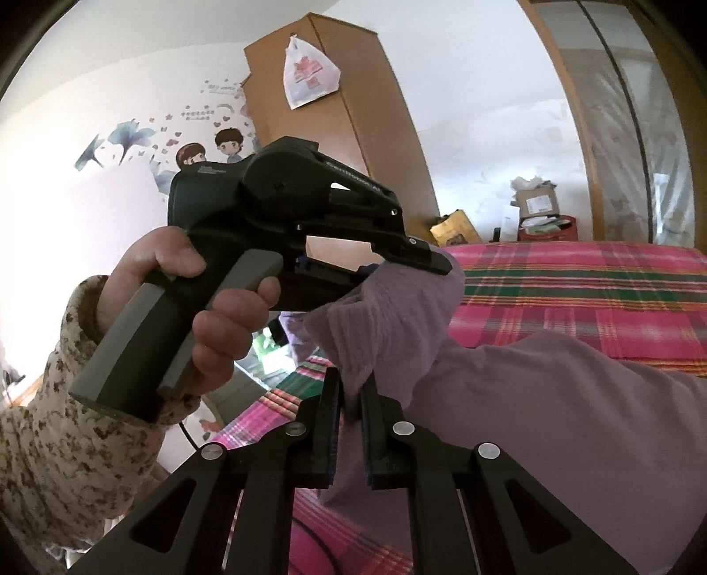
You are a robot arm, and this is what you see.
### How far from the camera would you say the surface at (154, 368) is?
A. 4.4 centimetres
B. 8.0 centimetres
B

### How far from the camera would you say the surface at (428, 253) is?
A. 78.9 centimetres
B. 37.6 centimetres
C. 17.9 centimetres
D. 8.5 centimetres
C

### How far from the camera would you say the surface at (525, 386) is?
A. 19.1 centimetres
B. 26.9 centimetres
A

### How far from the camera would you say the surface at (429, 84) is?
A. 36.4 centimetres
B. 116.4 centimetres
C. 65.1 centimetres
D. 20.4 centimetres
B

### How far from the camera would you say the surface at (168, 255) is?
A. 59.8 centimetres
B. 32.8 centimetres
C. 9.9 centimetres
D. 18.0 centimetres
C

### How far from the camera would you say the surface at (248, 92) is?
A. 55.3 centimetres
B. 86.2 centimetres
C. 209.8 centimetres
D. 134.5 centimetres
D

